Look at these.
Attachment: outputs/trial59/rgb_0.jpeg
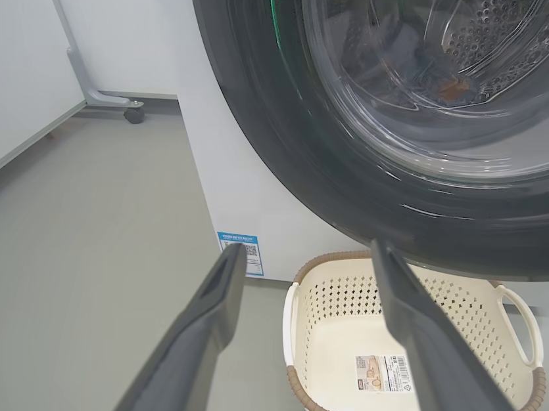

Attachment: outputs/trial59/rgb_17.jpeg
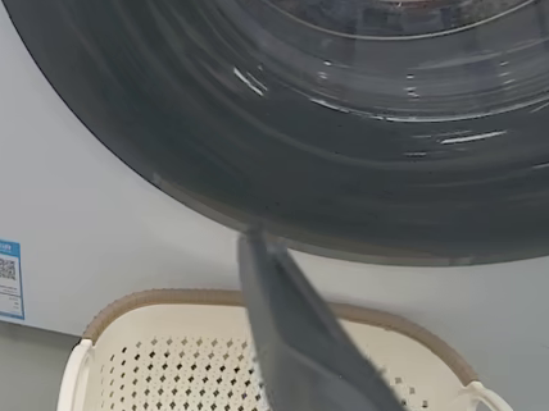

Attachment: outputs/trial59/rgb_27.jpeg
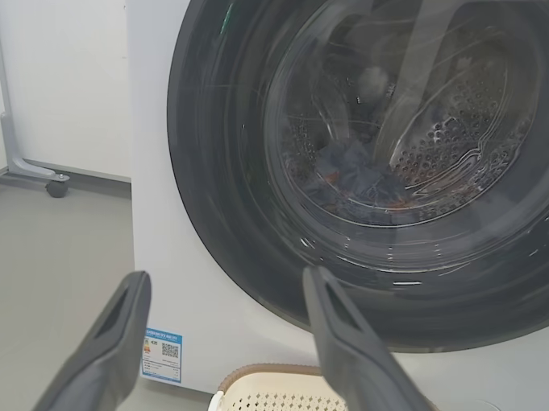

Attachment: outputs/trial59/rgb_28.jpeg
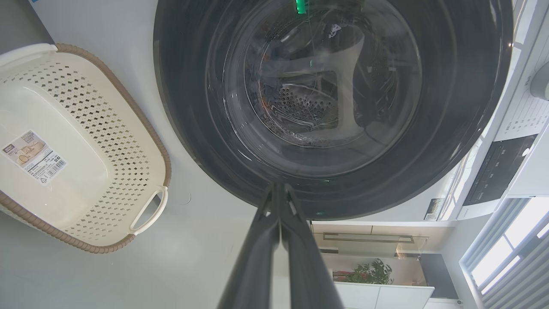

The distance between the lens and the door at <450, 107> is 287 millimeters.
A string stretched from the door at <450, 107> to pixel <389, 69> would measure 98 millimeters.
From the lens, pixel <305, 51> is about 330 millimeters away.
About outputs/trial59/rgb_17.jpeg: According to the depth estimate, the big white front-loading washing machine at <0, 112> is 404 millimeters from the camera.
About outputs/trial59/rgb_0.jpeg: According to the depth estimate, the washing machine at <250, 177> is 438 millimeters from the camera.
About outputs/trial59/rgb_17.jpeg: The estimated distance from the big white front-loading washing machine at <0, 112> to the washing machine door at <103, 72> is 100 millimeters.
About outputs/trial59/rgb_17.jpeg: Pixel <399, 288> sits 515 millimeters from the camera.
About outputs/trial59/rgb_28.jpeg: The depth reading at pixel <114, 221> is 368 millimeters.
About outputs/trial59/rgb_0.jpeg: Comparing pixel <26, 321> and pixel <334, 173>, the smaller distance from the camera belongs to pixel <334, 173>.
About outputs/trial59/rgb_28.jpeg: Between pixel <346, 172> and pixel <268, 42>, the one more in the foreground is pixel <268, 42>.
